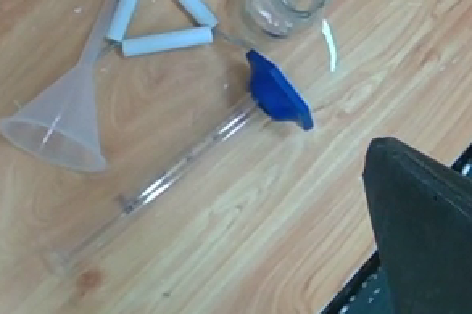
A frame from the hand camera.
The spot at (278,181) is 0.0 centimetres above the table.
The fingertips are 27.6 centimetres off the table.
